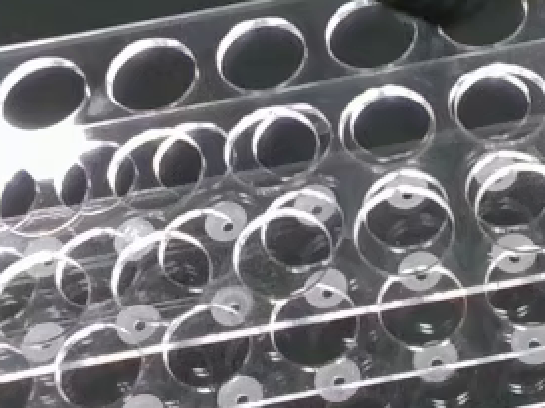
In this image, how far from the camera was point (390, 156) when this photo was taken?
277 millimetres

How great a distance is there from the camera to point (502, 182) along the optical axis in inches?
10.85

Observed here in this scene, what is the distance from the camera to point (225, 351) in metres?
0.295

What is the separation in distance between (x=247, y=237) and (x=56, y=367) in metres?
0.050

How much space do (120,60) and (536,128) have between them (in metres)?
0.094

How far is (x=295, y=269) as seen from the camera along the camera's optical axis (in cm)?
27.5

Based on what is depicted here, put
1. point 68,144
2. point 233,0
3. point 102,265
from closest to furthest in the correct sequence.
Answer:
point 68,144
point 102,265
point 233,0

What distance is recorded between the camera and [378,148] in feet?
0.931

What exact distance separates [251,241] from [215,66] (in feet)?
0.140

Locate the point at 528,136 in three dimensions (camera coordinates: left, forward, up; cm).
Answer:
(-5.8, 27.3, 1.6)

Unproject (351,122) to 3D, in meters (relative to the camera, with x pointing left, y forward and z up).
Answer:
(-0.018, 0.278, 0.019)

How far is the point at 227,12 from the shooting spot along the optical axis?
268 mm

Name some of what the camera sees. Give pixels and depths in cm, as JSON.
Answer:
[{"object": "rack", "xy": [363, 309], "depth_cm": 25.9}]

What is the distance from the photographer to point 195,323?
269 mm

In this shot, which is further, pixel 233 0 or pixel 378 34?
pixel 233 0

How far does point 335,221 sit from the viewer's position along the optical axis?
0.912 feet

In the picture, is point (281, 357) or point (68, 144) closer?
point (68, 144)

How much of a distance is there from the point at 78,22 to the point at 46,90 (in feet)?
0.332
